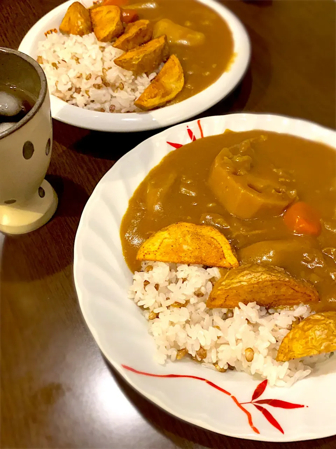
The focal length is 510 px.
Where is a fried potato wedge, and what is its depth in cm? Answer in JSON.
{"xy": [260, 288], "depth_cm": 34.3}
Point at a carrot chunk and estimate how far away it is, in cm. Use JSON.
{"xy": [302, 219], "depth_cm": 38.6}
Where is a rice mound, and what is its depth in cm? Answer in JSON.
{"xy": [215, 323], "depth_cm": 37.0}
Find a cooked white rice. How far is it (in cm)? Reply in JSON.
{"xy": [89, 73], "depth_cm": 52.2}
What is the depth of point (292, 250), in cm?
37.3
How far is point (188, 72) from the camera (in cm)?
52.4
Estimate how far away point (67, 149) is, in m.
0.47
